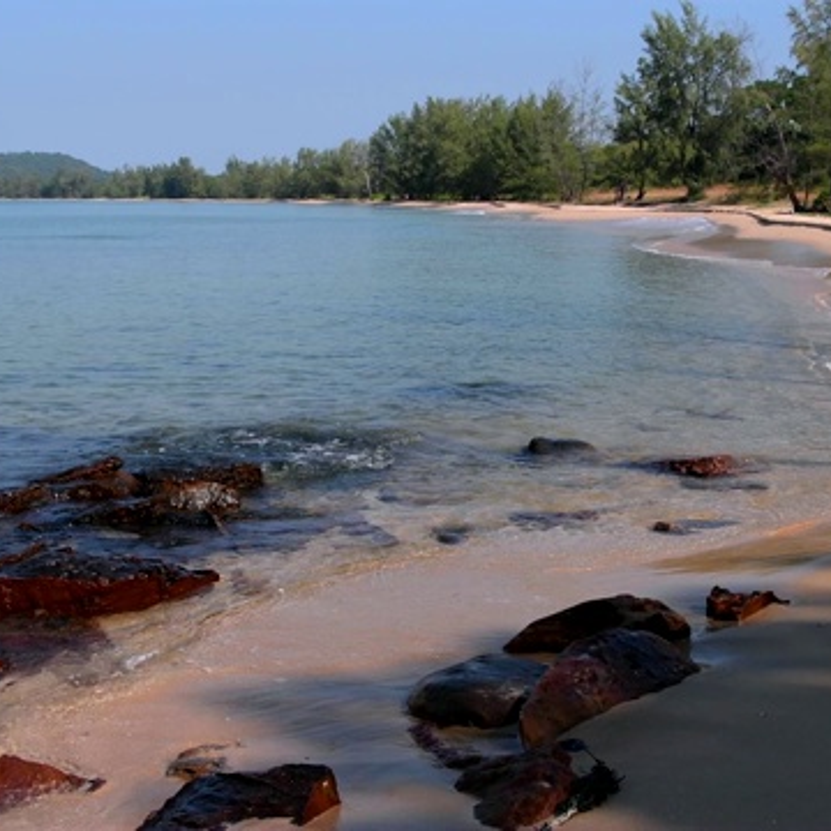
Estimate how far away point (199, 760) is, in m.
4.412
